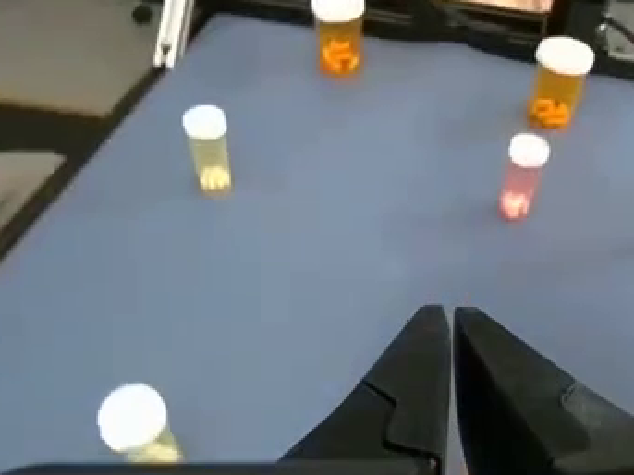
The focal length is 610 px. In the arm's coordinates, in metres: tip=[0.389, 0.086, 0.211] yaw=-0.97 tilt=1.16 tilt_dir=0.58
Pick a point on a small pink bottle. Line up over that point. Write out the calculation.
Small pink bottle: pixel (529, 148)
Going straight down, the gripper lands: below the picture
Offset right in the picture ≈ 0.079 m
Offset up in the picture ≈ 0.269 m
Picture right, in the arm's axes = (cos(yaw), sin(yaw)) = (cos(-0.97), sin(-0.97)) = (0.565, -0.825)
Picture up, in the arm's axes = (-sin(yaw), cos(yaw)) = (0.825, 0.565)
Move = offset right * picture right + offset up * picture up = 0.079 * (0.565, -0.825) + 0.269 * (0.825, 0.565) = (0.267, 0.087) m
Target = tip + move = (0.389, 0.086) + (0.267, 0.087) = (0.656, 0.173) m
Distance to move = sqrt(0.267^2 + 0.087^2) = 0.281 m
Lined up before the move (within 0.02 m)? 0.281 >= 0.02, so no
